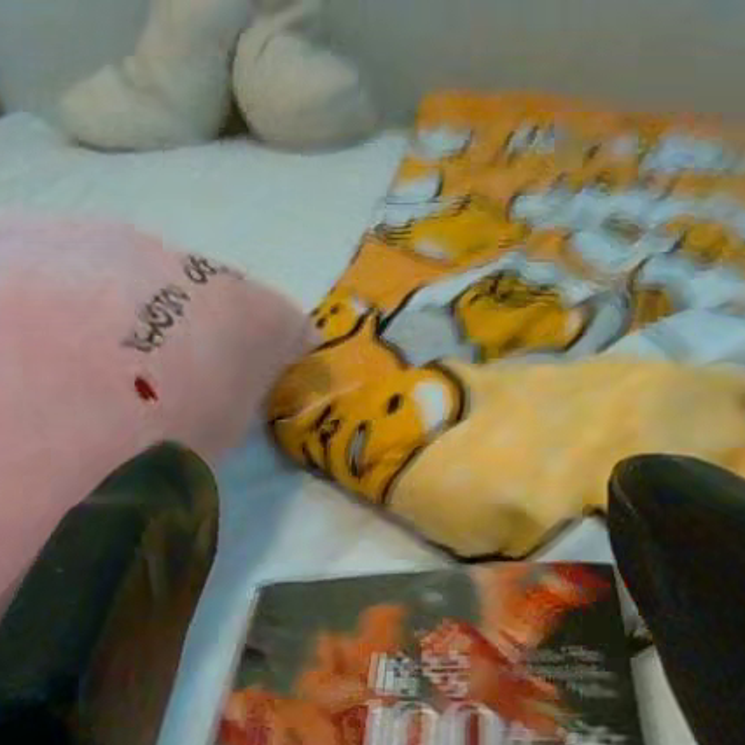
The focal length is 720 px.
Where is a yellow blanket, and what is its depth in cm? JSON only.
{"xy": [581, 287], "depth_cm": 52.9}
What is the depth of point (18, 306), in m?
0.254
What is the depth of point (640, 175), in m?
0.797
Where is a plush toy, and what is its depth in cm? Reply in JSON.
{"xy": [301, 97], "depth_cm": 92.3}
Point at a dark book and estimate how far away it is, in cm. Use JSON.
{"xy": [457, 700], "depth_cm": 22.4}
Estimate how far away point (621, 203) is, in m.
0.714
